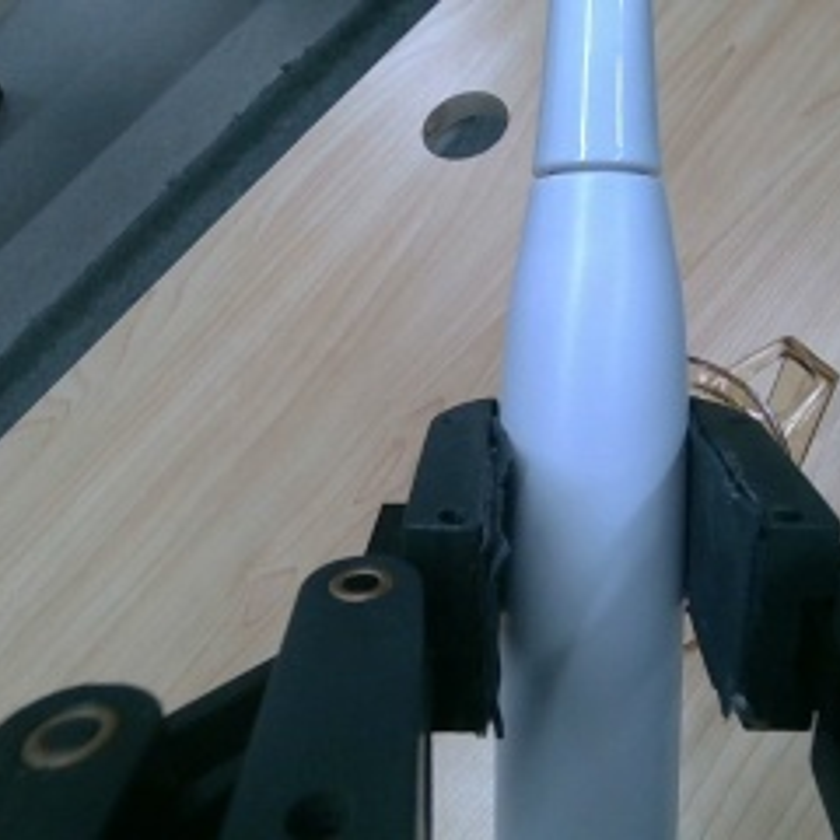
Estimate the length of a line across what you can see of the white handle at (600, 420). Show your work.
Actual size ≈ 2.4 cm
Opposite edges: (501, 419), (687, 421)
Size in pixels = √((687 - 501)² + (421 - 419)²) = 186 px
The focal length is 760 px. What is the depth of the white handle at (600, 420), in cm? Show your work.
Depth = focal length × actual size / size in pixels = 760 × 2.4 / 186 = 9.8 cm
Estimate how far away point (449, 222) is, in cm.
39.2
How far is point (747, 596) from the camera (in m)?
0.077
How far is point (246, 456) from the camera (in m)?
0.360
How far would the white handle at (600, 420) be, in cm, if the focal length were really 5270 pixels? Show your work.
Depth = focal length × actual size / size in pixels = 5270 × 2.4 / 186 = 68.0 cm
